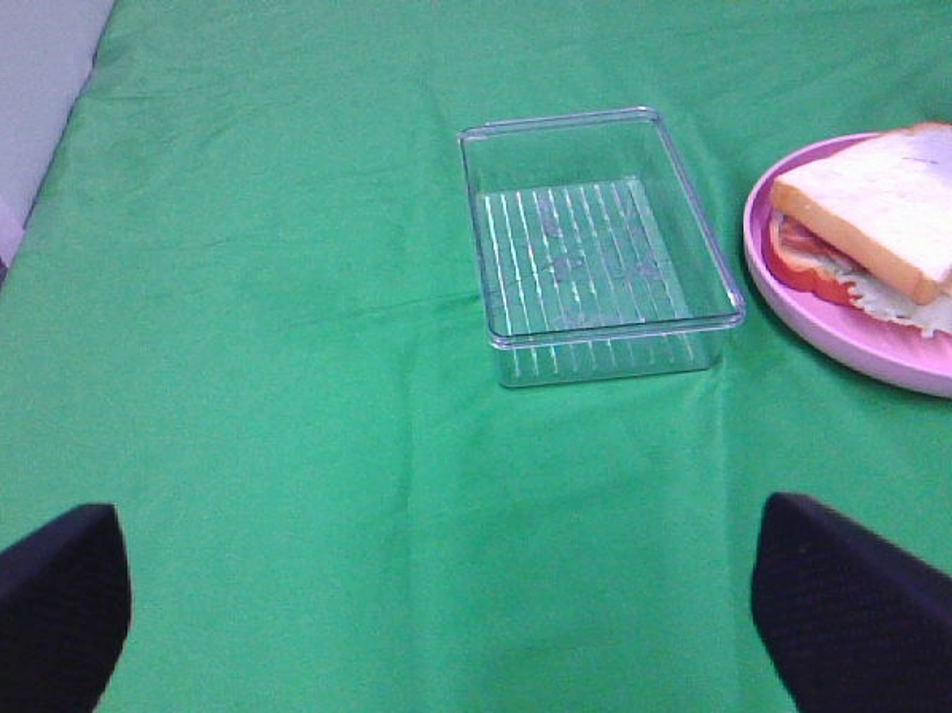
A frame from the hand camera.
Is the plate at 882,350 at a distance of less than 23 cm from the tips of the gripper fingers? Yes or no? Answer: no
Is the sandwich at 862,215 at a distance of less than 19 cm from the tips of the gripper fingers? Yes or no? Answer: no
